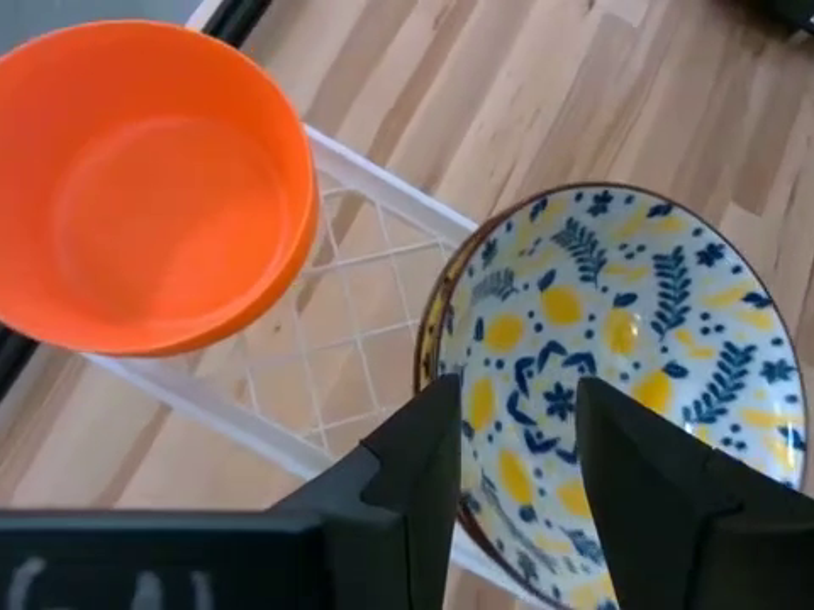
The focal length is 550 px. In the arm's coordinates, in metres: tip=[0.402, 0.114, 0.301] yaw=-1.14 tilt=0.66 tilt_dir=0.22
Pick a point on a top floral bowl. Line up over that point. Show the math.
Top floral bowl: at (601, 285)
Spot straight below the gripper: (428, 458)
Error right in the image ≈ 0.044 m
Error up in the image ≈ 0.051 m
Image right, in the arm's axes = (cos(yaw), sin(yaw)) = (cos(-1.14), sin(-1.14)) = (0.418, -0.909)
Image up, in the arm's axes = (-sin(yaw), cos(yaw)) = (0.909, 0.418)
Move = error right * image right + error up * image up = 0.044 * (0.418, -0.909) + 0.051 * (0.909, 0.418) = (0.065, -0.019) m
New position = tip + move = (0.402, 0.114) + (0.065, -0.019) = (0.467, 0.095) m
Distance to move = sqrt(0.065^2 + (-0.019)^2) = 0.068 m
Lined up before the move (within 0.02 m)? 0.068 >= 0.02, so no
